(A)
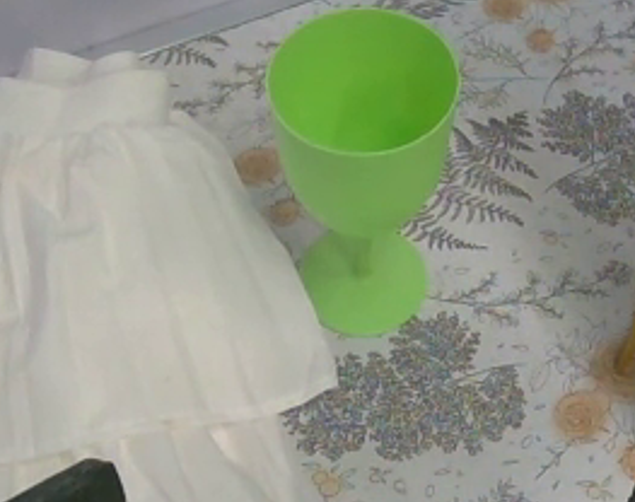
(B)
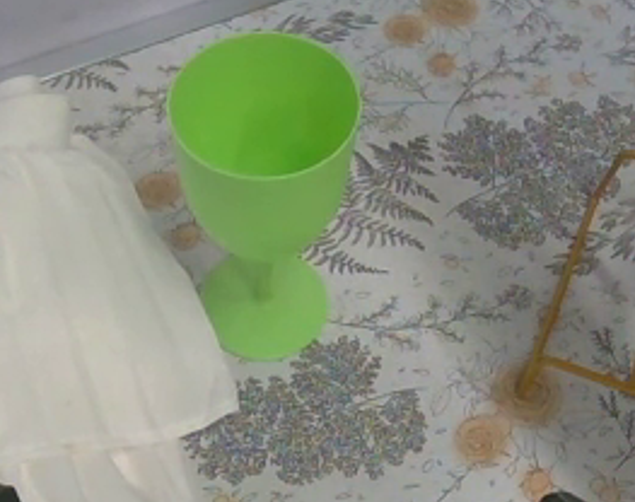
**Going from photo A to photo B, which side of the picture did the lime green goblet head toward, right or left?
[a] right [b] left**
b

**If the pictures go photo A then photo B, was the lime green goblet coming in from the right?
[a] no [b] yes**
b

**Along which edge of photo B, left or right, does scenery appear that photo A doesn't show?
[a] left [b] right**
b

